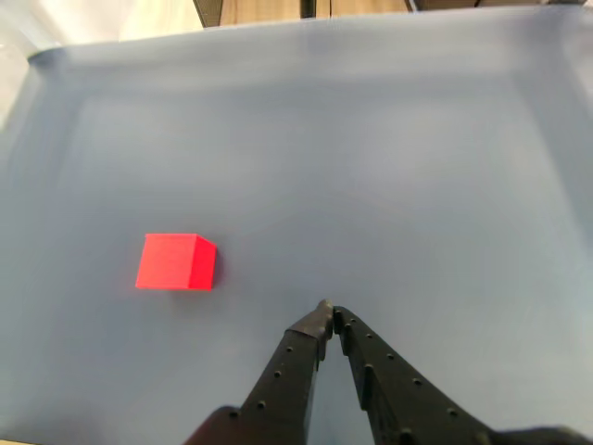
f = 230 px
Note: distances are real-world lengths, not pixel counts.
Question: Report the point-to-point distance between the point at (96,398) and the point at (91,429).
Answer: 21 mm

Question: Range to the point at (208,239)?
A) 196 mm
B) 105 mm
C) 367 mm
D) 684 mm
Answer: A)

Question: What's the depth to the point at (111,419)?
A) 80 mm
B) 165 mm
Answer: B)

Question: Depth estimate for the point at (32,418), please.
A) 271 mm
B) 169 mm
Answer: B)

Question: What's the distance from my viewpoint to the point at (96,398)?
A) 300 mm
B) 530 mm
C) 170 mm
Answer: C)

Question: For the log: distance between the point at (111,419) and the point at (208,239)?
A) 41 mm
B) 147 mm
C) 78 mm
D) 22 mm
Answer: B)

